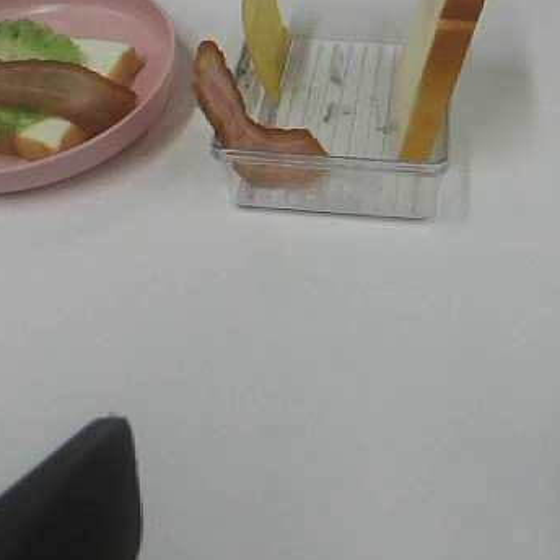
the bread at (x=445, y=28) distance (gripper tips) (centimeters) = 34.2
